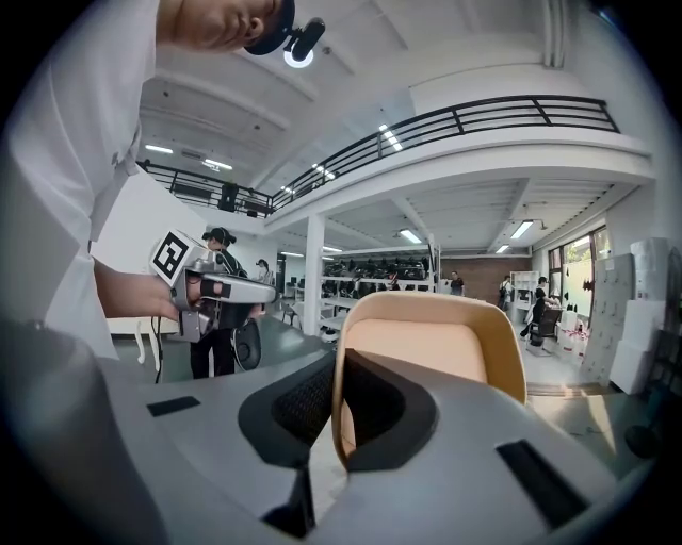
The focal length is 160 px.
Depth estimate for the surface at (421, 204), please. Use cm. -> Approximately 273 cm
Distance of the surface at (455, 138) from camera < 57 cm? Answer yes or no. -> No
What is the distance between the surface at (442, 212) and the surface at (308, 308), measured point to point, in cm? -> Approximately 325 cm
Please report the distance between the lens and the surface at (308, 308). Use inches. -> Approximately 114 in
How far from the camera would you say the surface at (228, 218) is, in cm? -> Approximately 353 cm
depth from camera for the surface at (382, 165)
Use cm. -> Approximately 189 cm
